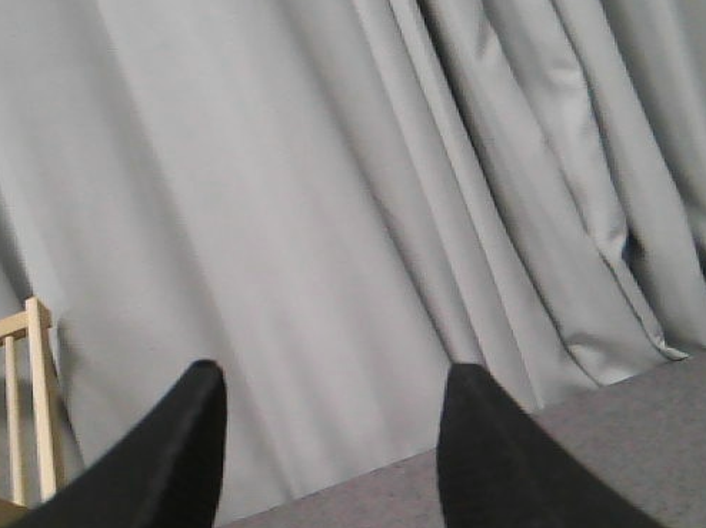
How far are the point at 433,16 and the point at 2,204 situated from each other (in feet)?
1.39

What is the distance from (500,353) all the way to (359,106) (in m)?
0.27

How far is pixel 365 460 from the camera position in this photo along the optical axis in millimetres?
701

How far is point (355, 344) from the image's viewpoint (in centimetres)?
66.4

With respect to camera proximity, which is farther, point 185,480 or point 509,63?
point 509,63

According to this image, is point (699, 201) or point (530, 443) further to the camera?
point (699, 201)

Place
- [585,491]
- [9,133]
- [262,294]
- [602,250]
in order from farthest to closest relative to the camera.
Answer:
[262,294], [602,250], [9,133], [585,491]

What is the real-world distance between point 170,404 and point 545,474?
0.05 metres

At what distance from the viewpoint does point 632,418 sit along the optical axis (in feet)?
2.06

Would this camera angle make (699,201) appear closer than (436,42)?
No

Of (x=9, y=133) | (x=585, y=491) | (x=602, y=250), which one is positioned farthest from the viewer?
(x=602, y=250)

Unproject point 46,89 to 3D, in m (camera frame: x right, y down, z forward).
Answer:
(-0.265, -0.151, 0.596)

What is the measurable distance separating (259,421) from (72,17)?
41.2cm

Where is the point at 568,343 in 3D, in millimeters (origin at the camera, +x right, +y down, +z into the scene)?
(207, 75, 694)

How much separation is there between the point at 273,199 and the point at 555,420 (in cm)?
32.7

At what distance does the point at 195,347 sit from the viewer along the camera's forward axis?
66.0 cm

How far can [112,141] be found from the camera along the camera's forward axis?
2.034ft

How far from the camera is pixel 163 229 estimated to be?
647 millimetres

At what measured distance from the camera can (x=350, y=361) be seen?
26.40 inches

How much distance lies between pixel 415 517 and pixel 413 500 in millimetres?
23

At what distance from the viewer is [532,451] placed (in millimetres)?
89

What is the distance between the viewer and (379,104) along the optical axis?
0.64 metres

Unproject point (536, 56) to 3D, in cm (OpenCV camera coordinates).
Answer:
(16.2, -18.3, 61.3)
